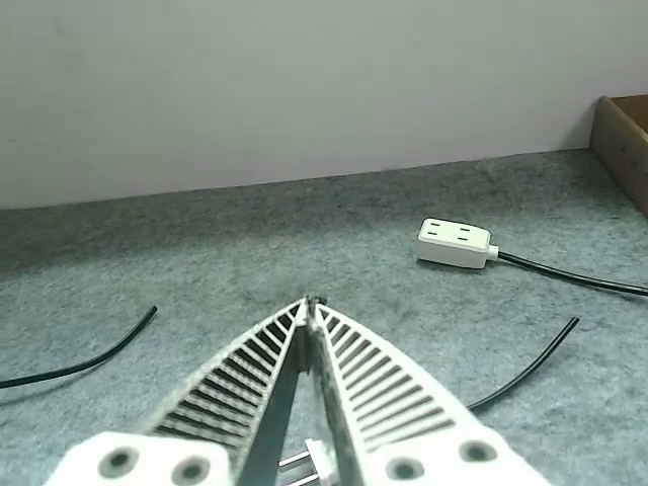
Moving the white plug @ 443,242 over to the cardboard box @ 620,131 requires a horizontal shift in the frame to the right.
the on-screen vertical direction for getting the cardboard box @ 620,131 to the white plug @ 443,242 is down
